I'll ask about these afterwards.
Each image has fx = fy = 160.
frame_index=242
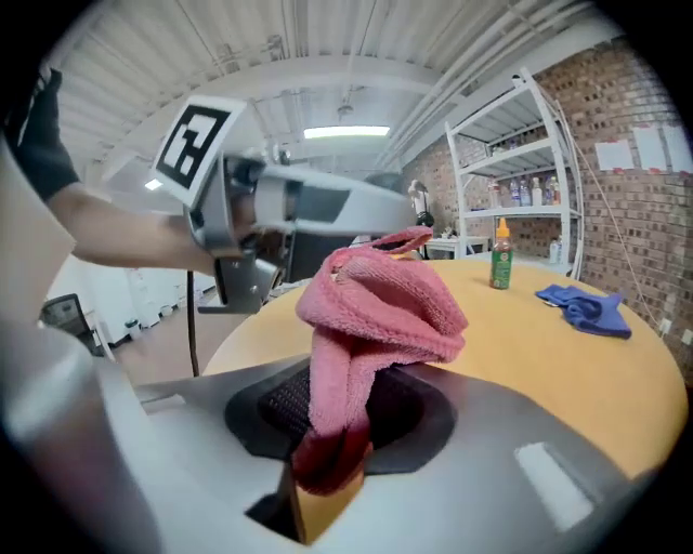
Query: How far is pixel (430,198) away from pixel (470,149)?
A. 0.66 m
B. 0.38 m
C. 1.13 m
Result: C
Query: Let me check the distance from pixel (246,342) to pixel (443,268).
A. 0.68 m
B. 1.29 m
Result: A
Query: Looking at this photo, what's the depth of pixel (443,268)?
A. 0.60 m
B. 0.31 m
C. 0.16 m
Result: A
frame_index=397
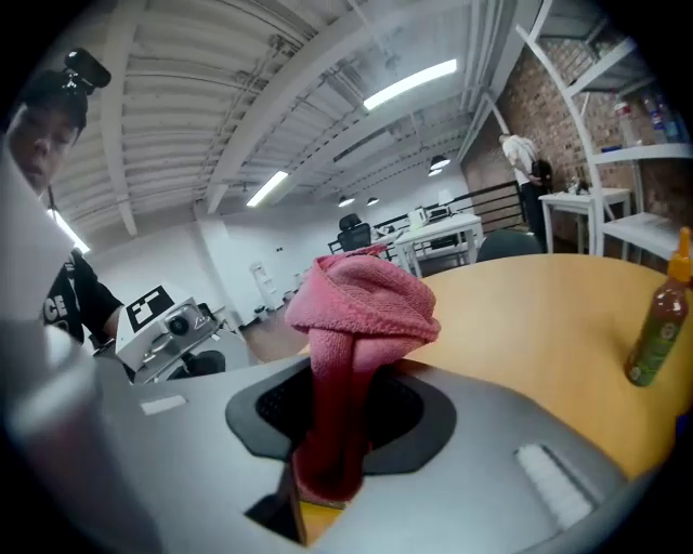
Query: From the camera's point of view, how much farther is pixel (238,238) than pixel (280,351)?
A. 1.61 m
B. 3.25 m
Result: A
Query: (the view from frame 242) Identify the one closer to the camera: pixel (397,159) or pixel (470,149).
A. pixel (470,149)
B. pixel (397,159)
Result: A
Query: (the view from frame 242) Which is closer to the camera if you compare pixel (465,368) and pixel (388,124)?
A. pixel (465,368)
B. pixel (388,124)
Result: A
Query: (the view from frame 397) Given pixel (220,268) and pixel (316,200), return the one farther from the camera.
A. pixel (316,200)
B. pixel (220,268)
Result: A
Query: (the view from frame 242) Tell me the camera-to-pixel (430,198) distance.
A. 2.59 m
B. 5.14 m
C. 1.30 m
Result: A
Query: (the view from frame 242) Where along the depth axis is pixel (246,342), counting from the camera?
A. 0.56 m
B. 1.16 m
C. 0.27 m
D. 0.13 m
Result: C
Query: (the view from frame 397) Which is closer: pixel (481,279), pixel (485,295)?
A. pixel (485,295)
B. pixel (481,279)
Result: A
